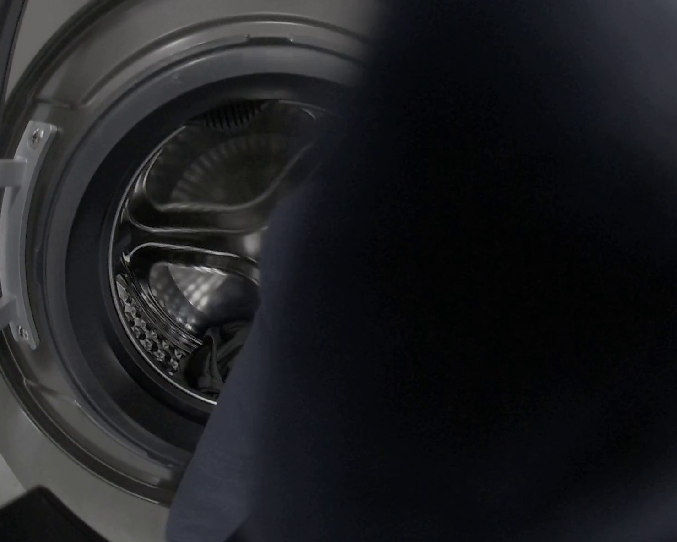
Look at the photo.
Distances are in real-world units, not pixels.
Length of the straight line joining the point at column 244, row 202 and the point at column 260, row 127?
13.0cm
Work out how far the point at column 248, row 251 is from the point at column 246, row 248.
0.6cm
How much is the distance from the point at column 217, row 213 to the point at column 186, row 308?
18.3cm
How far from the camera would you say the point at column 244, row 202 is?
36.4cm
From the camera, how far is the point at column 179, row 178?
33.7cm
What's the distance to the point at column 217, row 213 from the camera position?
35.7cm
